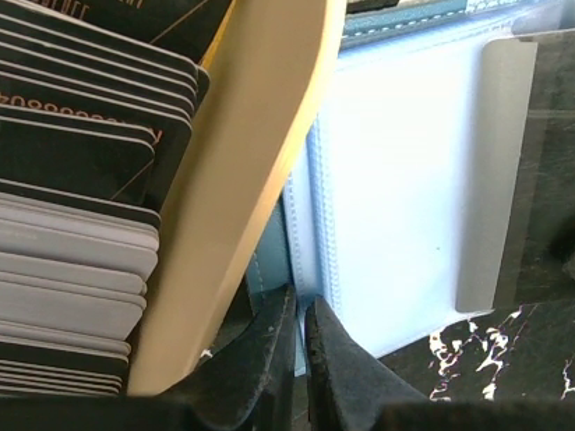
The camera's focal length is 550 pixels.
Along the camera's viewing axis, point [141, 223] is 10.1 cm out.
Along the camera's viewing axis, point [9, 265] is 9.7 cm out.
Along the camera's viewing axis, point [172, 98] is 8.9 cm out.
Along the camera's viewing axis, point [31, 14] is 7.8 cm out.
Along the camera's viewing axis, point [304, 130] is 7.6 cm out.
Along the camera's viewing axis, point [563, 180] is 14.1 cm out.
